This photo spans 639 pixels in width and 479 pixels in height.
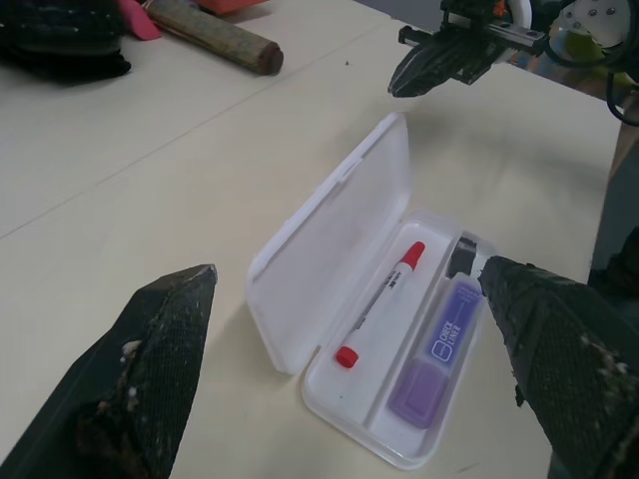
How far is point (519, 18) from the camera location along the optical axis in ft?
1.002

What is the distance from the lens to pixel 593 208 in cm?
41.5

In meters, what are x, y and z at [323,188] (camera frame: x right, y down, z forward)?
(0.002, -0.031, 0.224)

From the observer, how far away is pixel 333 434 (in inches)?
9.23

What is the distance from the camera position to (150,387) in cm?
6.3

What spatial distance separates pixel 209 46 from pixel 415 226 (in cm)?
34.0

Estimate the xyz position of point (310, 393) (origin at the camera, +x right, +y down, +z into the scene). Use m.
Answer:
(-0.007, 0.091, 0.238)

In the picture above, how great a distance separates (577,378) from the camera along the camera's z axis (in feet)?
0.216

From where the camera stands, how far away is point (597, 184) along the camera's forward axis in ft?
1.460

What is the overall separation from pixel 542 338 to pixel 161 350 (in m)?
0.071

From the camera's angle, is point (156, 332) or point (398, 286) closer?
point (156, 332)

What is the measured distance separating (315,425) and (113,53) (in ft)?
1.429

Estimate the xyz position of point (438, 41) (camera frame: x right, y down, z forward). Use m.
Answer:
(0.094, -0.162, 0.313)

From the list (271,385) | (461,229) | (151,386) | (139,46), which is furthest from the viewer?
(139,46)

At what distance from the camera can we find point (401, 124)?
287mm

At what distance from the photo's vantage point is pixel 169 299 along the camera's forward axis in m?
0.074

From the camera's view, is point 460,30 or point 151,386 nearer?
point 151,386

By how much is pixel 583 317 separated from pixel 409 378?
19.7 cm

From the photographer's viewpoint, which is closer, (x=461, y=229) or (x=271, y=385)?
(x=271, y=385)

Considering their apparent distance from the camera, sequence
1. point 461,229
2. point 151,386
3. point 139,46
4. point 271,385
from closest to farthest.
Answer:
point 151,386, point 271,385, point 461,229, point 139,46

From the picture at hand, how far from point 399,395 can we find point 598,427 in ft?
0.633

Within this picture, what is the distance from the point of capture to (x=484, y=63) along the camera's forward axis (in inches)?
12.71

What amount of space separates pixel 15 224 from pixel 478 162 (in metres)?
0.438
